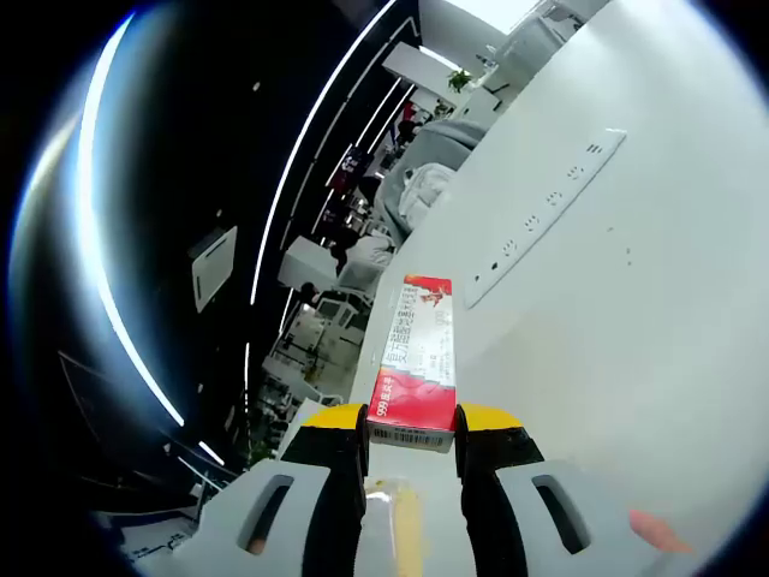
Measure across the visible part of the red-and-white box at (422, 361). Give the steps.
Physical size ≈ 3.8 cm
Opposite edges: (382, 356), (453, 366)
Size in pixels = √((453 - 382)² + (366 - 356)²) = 72 px
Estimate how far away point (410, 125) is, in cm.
227.5
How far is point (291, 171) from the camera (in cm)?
350.8
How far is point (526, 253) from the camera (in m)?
0.263
